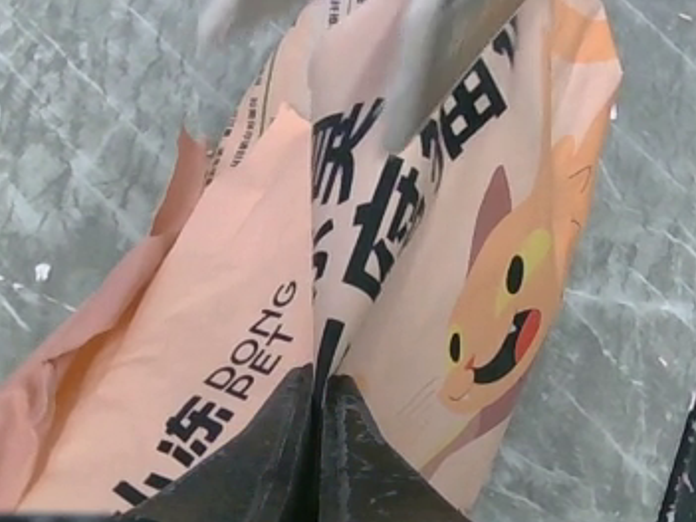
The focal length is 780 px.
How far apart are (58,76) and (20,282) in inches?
3.44

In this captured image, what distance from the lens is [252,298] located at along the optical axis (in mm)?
181

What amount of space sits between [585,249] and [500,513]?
11.3 centimetres

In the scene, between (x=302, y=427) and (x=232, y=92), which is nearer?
(x=302, y=427)

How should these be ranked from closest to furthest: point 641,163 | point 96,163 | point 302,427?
point 302,427 → point 96,163 → point 641,163

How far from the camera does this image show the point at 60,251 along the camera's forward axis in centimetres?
30.0

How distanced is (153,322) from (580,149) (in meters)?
0.121

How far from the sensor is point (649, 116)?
342mm

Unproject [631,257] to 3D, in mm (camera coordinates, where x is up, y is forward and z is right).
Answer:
(2, 322, 118)

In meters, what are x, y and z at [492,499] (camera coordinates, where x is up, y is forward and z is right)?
(-0.090, 0.289, 0.055)

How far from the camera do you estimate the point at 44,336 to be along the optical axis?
0.291m

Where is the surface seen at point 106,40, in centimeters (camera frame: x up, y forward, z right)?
(9.1, 32.7, -10.0)

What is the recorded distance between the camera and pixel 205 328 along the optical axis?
7.13 inches

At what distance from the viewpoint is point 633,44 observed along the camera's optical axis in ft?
1.151

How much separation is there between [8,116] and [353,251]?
0.716 ft

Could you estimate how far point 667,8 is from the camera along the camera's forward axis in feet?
1.175

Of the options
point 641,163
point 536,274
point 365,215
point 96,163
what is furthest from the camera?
point 641,163

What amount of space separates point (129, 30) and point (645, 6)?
0.230 m

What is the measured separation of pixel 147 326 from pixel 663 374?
0.710ft

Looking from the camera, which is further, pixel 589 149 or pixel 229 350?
pixel 589 149

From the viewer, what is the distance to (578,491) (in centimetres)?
29.3

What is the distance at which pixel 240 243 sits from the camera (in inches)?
7.53

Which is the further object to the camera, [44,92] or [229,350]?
[44,92]
